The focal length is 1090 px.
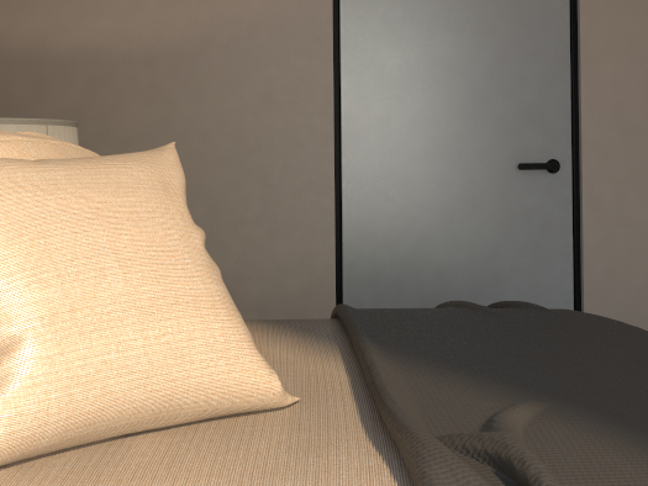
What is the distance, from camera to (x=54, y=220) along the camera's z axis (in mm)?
1372

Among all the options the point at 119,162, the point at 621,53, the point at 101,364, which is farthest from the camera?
the point at 621,53

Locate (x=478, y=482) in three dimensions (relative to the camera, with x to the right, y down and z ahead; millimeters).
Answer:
(158, 244, 1118)

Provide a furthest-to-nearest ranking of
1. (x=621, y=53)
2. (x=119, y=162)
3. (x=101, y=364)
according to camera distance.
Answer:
(x=621, y=53), (x=119, y=162), (x=101, y=364)

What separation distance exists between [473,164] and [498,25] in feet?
1.89

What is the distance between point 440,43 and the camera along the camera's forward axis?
4312 millimetres

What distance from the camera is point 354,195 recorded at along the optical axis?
434cm

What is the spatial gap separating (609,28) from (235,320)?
10.6ft

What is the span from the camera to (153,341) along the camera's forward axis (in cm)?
136

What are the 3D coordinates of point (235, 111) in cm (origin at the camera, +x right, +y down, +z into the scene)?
(-34, -51, 426)

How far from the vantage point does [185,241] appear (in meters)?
1.48

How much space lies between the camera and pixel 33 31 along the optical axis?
4.23 meters

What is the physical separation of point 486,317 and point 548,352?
1.50 feet

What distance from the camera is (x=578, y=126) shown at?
4330 millimetres

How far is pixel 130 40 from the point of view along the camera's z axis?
4238 millimetres

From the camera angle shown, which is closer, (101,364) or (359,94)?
(101,364)

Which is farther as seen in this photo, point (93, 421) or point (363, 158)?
point (363, 158)

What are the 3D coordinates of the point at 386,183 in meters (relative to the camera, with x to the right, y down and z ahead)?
(0.25, -0.24, 4.34)

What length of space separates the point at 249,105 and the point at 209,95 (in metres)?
0.16

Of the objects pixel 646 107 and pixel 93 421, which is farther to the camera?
pixel 646 107

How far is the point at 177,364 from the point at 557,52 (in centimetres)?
329

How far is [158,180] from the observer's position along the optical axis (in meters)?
1.55

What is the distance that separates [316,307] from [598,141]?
1.31 meters
